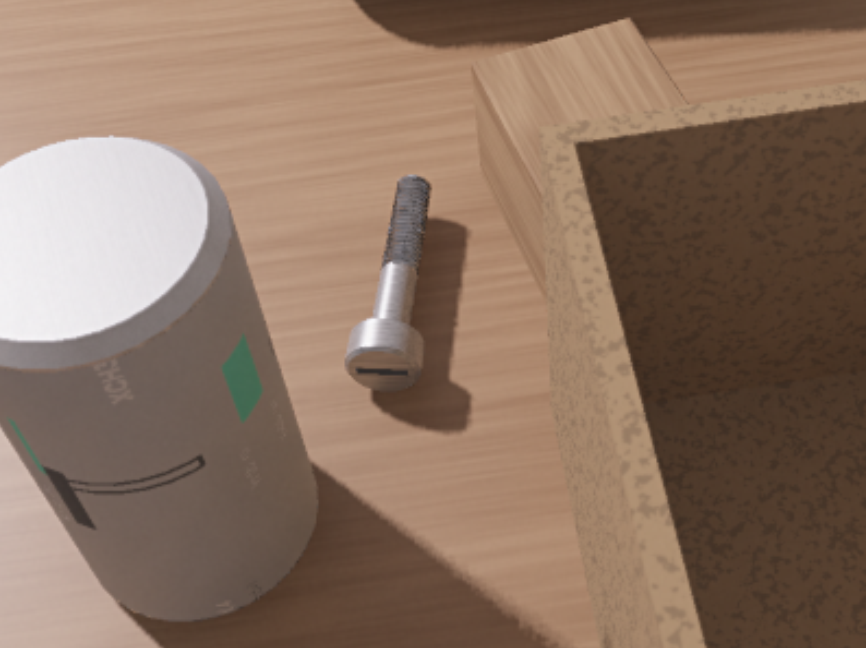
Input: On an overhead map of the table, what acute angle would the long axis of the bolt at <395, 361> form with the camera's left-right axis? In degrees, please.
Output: Around 83 deg.
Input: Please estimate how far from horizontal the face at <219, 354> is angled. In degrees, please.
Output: Around 90 deg.
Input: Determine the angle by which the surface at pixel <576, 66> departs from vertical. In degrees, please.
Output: Around 90 deg.
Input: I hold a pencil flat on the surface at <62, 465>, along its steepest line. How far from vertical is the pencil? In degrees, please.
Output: Around 0 deg.
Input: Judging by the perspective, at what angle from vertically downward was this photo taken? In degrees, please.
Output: Around 39 deg.
